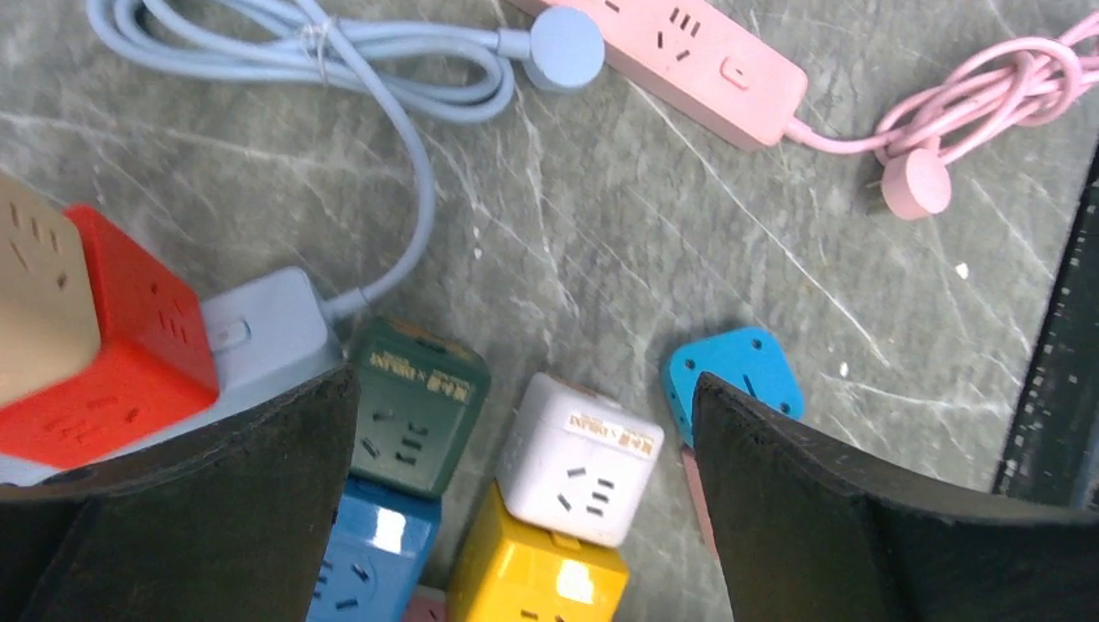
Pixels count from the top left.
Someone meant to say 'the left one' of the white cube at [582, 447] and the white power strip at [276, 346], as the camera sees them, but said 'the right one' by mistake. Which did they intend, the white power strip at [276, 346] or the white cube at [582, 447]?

the white power strip

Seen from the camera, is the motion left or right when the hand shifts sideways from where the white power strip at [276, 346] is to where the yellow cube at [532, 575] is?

right

